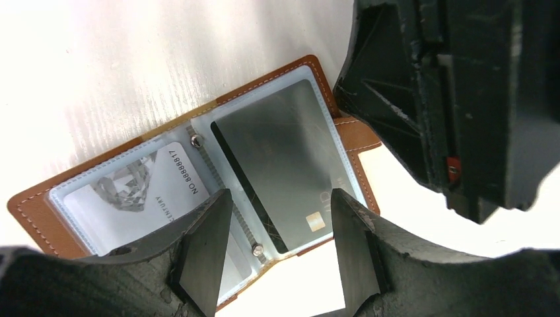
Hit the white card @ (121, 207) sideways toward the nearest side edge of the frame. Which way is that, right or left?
Left.
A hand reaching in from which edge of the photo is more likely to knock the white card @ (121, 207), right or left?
Left.
